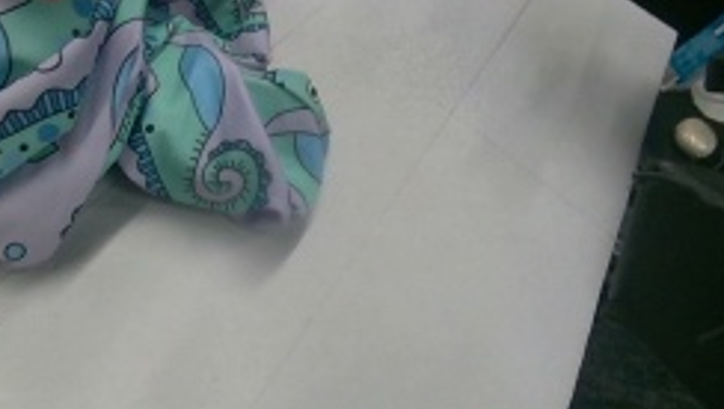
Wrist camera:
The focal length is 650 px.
Prompt: Give the pixel coordinates of the cloth. Return JSON.
Response: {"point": [72, 60]}

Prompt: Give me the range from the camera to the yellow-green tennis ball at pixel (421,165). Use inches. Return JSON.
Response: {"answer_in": null}

Prompt: Find the distance between the surface at (410,69) and the camera. Use inches. Return JSON.
Response: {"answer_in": 14.4}

